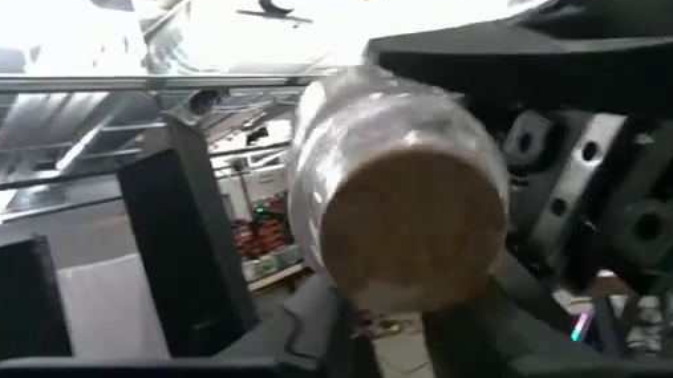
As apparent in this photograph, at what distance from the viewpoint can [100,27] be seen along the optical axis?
2.87 m

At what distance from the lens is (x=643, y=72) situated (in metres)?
0.09

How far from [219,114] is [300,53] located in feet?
4.20

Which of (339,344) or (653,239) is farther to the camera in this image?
(653,239)

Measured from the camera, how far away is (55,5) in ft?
8.43

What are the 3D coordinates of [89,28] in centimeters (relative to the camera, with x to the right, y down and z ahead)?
(-159.9, -104.0, 284.6)

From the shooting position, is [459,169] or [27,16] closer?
[459,169]

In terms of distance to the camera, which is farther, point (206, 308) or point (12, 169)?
point (12, 169)

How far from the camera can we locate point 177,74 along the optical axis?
371.3cm

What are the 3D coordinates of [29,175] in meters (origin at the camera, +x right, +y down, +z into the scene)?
(-3.077, -0.131, 4.383)

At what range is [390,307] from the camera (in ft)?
0.23

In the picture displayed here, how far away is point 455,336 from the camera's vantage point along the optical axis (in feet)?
0.26

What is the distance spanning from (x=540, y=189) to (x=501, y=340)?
0.09 meters

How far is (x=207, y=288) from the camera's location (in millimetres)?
1652

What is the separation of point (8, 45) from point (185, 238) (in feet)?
6.98

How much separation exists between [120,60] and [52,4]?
29.67 inches

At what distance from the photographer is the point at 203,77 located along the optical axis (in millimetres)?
3807

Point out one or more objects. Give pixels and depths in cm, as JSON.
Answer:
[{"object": "held jar", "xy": [402, 211], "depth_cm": 6.6}]
